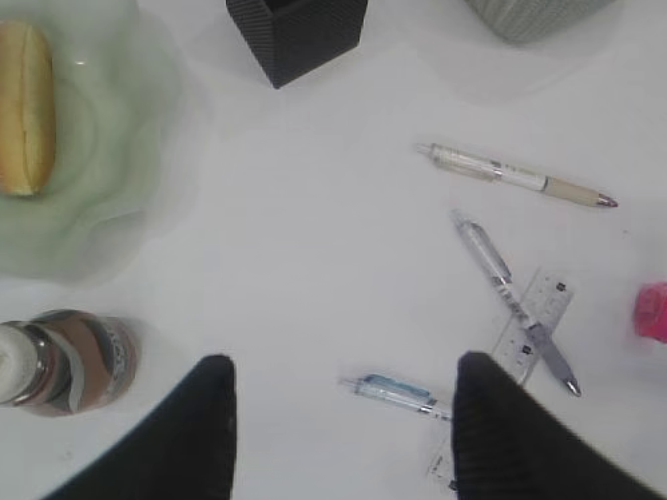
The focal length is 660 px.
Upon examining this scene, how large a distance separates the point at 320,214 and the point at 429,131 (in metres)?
0.100

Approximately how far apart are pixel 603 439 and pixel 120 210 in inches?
13.57

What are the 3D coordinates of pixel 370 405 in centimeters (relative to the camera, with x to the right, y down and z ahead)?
(2.5, 10.2, 43.8)

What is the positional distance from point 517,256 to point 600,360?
0.089m

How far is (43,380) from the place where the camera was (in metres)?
0.295

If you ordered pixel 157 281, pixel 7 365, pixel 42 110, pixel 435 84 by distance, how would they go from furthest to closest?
pixel 435 84 → pixel 157 281 → pixel 42 110 → pixel 7 365

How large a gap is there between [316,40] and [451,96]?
0.368ft

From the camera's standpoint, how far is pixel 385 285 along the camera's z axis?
1.480ft

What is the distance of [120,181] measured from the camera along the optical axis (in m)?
0.439

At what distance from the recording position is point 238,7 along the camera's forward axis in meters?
0.434

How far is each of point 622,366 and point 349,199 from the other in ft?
0.713

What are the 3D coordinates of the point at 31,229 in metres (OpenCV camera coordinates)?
(-0.200, -0.014, 0.438)

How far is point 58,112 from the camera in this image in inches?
17.71

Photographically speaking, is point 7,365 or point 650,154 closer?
point 7,365

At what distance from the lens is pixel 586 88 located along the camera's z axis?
484 millimetres

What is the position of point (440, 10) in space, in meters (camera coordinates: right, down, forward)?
(0.080, -0.179, 0.487)

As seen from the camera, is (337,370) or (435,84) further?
(435,84)

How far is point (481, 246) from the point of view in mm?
452

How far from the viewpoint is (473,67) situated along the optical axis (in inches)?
18.94

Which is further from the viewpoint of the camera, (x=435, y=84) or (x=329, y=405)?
(x=435, y=84)

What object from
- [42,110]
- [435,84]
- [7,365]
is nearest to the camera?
[7,365]

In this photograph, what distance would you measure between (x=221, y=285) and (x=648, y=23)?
373 mm

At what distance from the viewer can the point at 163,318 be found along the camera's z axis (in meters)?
0.438
